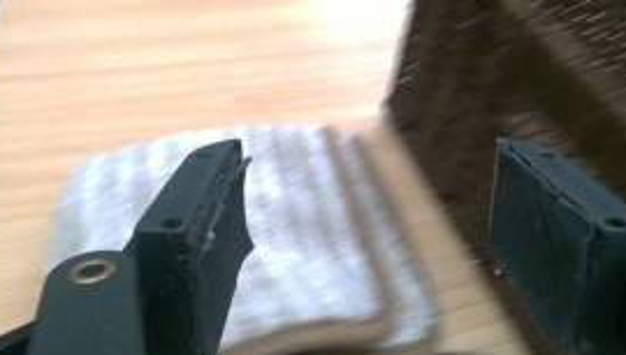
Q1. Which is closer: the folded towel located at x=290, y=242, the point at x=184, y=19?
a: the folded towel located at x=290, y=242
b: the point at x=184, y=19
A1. a

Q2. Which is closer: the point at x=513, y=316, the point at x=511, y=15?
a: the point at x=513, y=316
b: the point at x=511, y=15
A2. b

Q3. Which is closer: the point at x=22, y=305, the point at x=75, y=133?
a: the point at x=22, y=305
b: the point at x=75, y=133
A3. a

